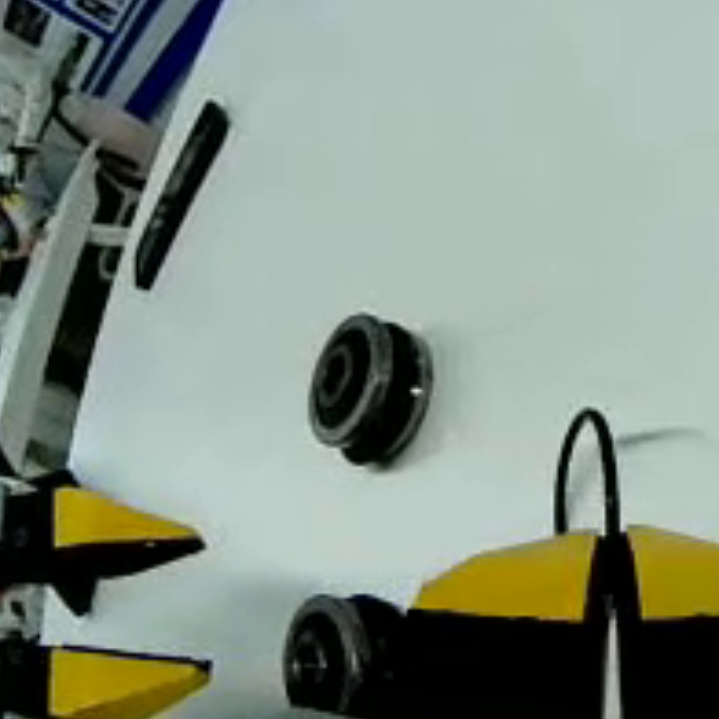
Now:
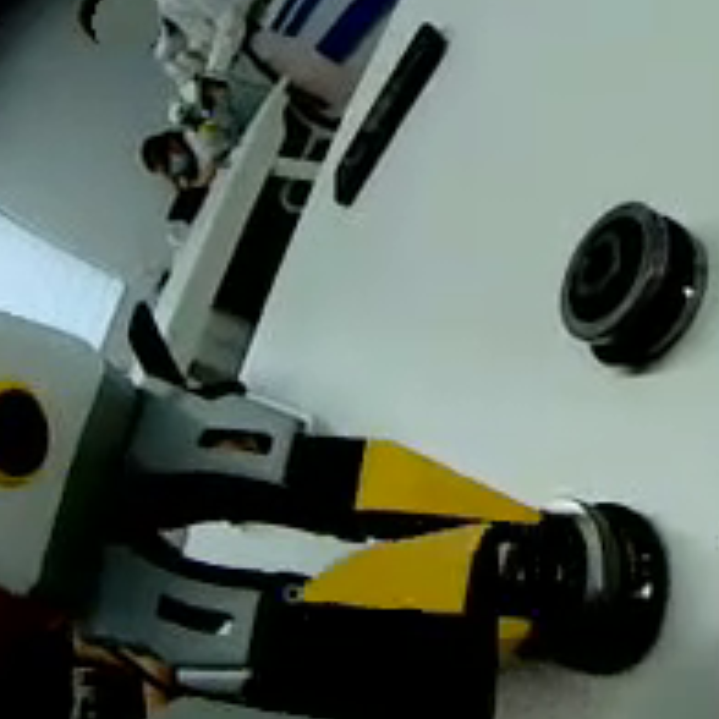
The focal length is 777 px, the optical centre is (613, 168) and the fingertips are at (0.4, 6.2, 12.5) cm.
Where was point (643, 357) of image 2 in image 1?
[384, 456]
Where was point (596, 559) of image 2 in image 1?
[351, 647]
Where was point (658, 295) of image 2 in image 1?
[387, 400]
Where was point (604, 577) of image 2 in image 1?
[358, 664]
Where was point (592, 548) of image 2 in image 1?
[347, 637]
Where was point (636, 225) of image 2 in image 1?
[364, 336]
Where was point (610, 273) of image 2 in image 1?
[344, 383]
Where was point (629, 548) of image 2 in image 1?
[373, 637]
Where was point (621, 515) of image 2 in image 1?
[371, 606]
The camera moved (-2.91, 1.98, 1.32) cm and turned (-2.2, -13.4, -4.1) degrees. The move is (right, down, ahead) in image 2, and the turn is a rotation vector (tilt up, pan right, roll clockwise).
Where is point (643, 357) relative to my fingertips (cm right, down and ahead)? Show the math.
In image 1: (384, 456)
Lens distortion: too large to triangulate
Depth by eye: about 20.2 cm
Right of the camera = (x - centre x) * depth / focal length = (643 - 613) * 20.2 / 777 = 0.8 cm
Down from the camera = (y - centre y) * depth / focal length = (357 - 168) * 20.2 / 777 = 4.9 cm
Offset = (right, down, depth) - fingertips = (0.8, 4.9, 20.2) - (0.4, 6.2, 12.5) = (0.4, -1.3, 7.7) cm
Is that point where the fingertips would close? no
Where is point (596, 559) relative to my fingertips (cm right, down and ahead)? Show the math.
In image 1: (351, 647)
Lens distortion: too large to triangulate
Depth by eye: about 15.4 cm
Right of the camera: about -0.4 cm
Down from the camera: about 8.5 cm
Offset = (right, down, depth) - fingertips = (-0.4, 8.5, 15.4) - (0.4, 6.2, 12.5) = (-0.8, 2.3, 2.9) cm
Is that point where the fingertips would close? no
